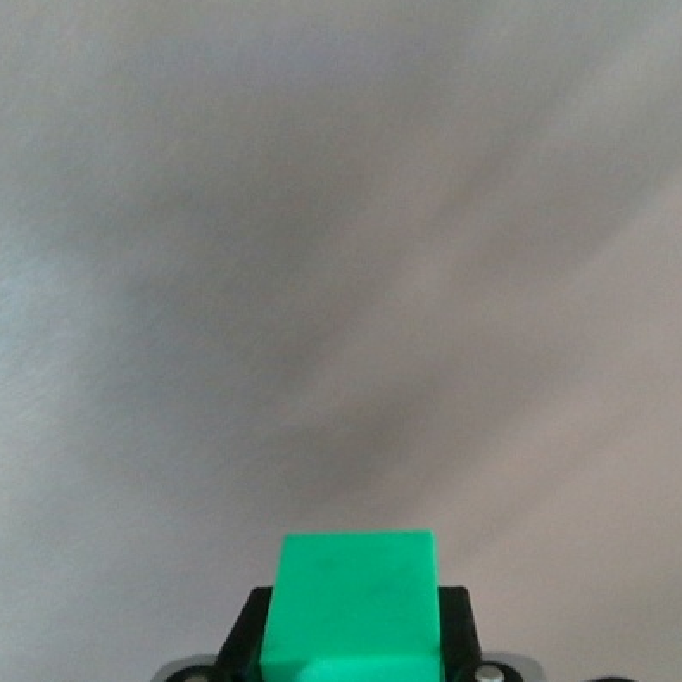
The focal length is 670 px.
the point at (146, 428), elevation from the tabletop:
0.0cm.
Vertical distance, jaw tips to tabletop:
9.7cm.
